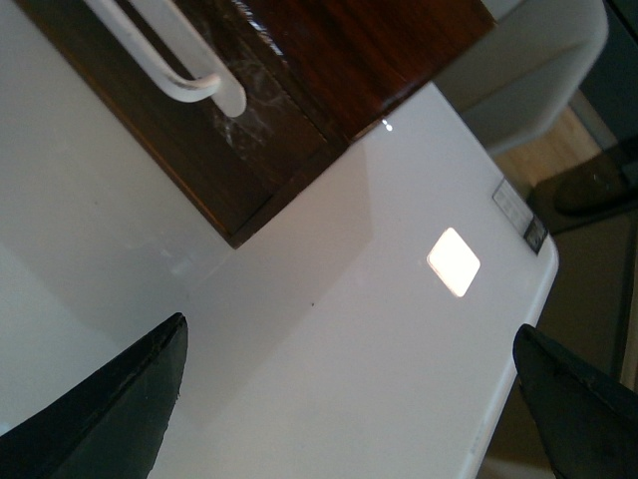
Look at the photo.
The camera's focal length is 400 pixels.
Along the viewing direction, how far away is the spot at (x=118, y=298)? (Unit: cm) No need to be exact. 34 cm
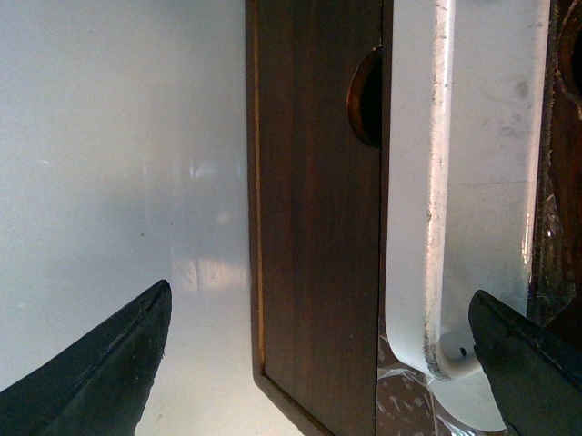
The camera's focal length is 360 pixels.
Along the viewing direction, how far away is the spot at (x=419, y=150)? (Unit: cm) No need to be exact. 9 cm
